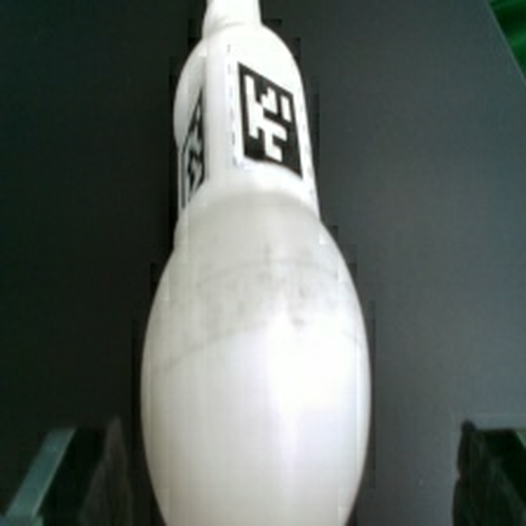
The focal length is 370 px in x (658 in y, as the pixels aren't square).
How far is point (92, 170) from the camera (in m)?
0.15
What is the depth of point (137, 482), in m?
0.13
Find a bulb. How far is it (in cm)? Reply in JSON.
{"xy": [254, 393], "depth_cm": 7.5}
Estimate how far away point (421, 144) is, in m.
0.15
